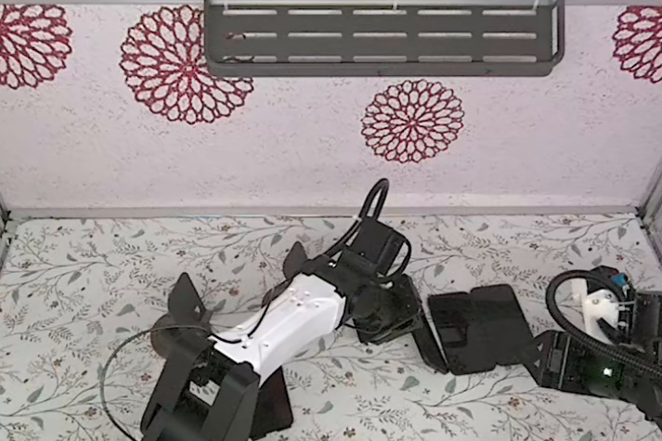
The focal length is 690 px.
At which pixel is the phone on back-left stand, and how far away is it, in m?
(488, 317), 1.118 m
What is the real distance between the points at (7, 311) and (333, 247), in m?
0.556
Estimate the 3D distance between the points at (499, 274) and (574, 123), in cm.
28.0
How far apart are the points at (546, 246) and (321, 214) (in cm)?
39.6
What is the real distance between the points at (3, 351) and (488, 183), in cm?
87.0
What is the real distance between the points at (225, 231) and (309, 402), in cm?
36.9
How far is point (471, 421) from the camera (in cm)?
98.1
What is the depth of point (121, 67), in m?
1.057
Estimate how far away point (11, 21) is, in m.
0.998
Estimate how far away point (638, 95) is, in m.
1.111
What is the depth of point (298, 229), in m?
1.223
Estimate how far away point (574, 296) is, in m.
0.801
